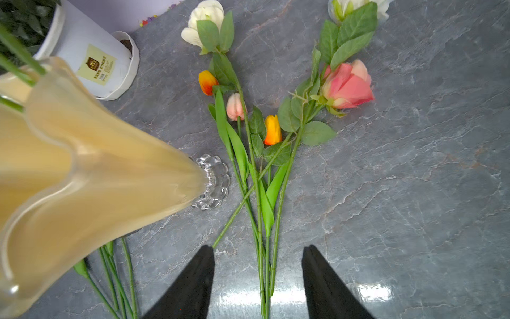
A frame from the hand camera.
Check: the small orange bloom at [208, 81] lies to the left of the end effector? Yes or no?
Yes.
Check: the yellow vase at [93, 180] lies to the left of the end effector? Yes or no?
Yes.
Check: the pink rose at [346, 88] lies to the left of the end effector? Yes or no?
No.
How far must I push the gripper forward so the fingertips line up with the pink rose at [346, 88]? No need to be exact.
17 cm.
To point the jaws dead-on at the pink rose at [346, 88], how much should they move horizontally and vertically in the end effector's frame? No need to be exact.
11 cm right, 6 cm up.
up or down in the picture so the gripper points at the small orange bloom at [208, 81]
Up.
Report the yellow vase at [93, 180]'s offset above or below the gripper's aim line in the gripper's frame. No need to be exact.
3 cm up.
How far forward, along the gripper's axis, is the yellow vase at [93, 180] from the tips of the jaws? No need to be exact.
2 cm.
